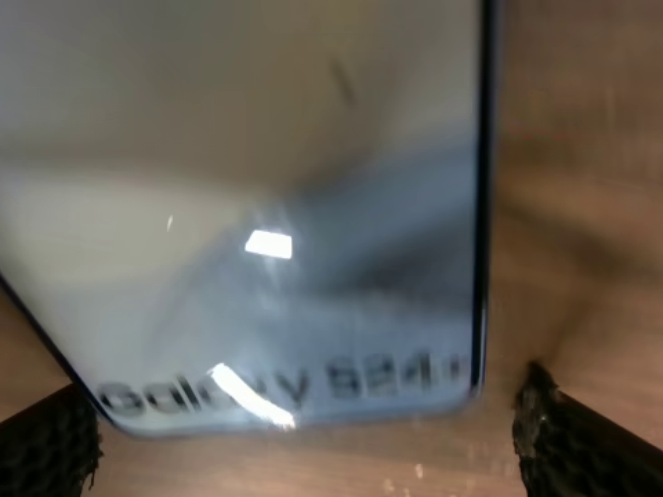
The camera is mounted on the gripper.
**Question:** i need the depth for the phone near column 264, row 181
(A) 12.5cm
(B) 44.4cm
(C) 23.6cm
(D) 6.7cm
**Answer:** (D)

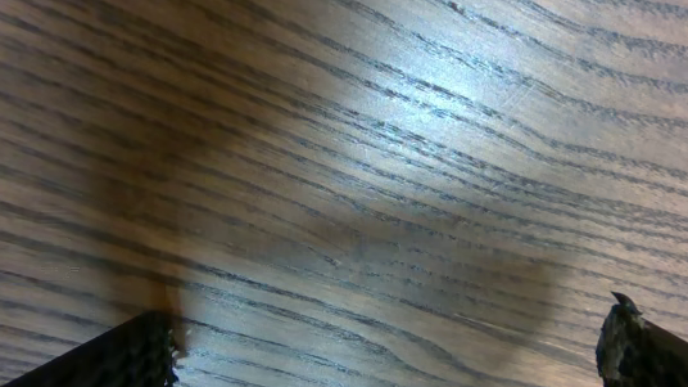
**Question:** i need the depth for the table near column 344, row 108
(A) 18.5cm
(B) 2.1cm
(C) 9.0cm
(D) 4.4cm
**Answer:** (C)

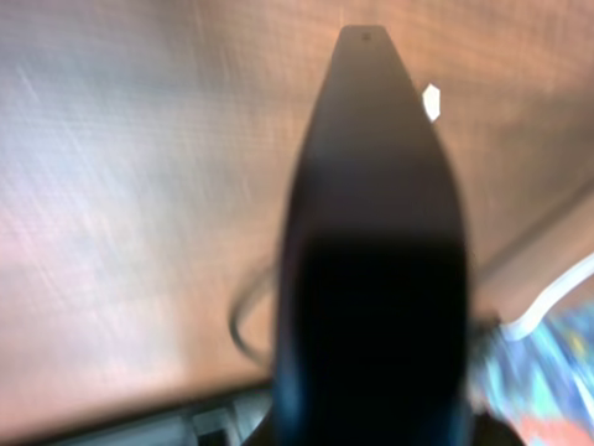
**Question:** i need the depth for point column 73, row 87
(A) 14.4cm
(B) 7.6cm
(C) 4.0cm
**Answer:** (A)

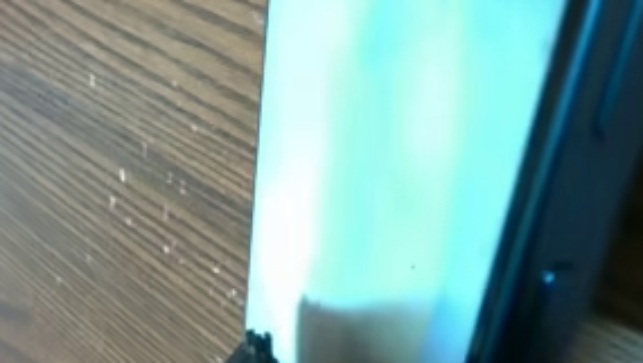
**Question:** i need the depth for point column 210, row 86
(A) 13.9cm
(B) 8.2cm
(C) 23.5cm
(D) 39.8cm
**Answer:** (A)

